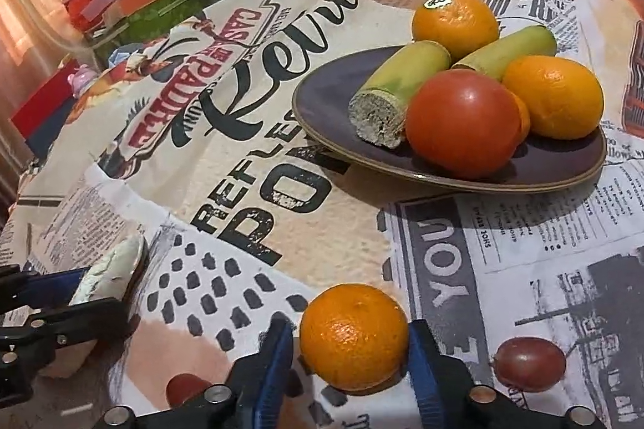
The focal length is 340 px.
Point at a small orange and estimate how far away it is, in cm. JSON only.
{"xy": [354, 335], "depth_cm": 10.4}
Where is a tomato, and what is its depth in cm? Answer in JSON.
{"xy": [459, 124], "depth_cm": 12.3}
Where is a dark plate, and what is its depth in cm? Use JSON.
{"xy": [334, 113], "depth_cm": 19.4}
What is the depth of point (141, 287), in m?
0.164
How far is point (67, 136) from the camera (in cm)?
27.7
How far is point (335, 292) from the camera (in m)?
0.116
